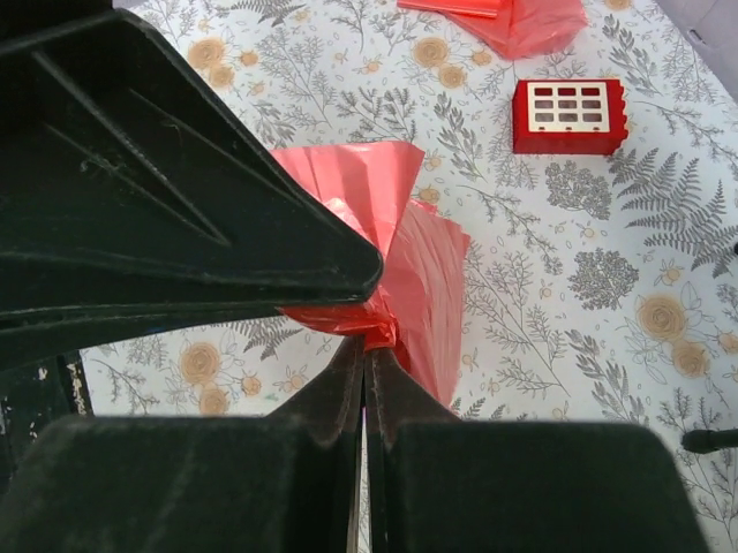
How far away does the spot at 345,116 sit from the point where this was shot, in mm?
489 mm.
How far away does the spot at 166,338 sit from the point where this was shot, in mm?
445 mm.
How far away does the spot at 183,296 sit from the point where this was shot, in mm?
87 mm.
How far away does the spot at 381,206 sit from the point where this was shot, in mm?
121 mm.
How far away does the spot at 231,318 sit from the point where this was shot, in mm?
99 mm.
